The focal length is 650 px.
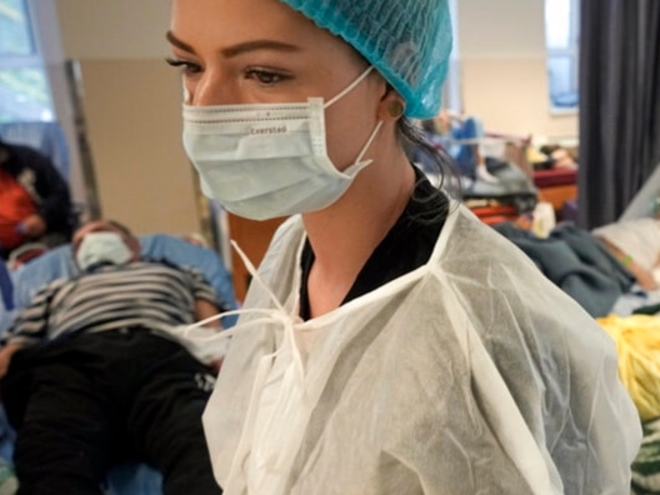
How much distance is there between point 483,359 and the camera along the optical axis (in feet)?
2.11

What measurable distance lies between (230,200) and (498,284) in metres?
0.33

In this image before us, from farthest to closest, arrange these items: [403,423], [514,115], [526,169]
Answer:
[514,115] > [526,169] > [403,423]

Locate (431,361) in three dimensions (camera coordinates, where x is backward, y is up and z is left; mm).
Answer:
(-656, -117, -105)

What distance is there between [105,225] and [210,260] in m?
0.51

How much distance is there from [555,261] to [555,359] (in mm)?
1481

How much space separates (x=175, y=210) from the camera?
3.51 m

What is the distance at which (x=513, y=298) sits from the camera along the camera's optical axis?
2.26ft

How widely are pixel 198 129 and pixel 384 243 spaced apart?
244 mm

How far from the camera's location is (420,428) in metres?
0.64

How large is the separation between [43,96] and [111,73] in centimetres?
206

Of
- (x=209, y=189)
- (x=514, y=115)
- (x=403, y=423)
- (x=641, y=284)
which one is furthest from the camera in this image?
(x=514, y=115)

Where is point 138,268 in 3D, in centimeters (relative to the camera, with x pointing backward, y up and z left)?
(-233, -7, 62)

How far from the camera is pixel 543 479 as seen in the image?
0.64 meters

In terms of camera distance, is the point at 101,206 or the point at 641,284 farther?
the point at 101,206

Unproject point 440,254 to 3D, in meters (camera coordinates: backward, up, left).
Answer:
(-0.71, -0.01, -0.12)

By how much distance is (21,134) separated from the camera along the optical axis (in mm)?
4246

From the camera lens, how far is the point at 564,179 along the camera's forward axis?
452 centimetres

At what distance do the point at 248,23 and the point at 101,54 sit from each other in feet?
9.30

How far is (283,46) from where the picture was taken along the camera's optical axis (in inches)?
26.6

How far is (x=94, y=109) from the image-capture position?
10.8 ft

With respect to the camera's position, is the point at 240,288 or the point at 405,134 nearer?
the point at 405,134

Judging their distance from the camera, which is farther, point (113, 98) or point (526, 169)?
point (526, 169)
